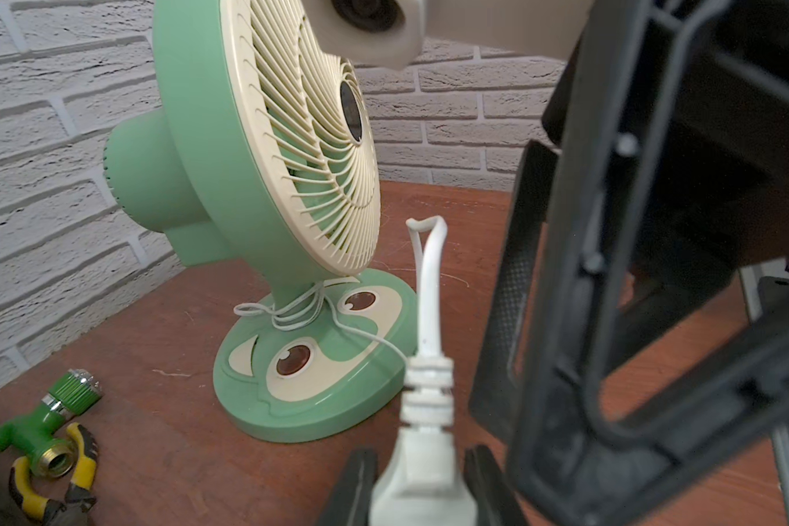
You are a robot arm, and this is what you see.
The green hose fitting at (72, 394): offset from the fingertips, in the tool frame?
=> left: 33.3cm, down: 20.6cm, forward: 20.2cm
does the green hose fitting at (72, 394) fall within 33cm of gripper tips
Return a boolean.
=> false
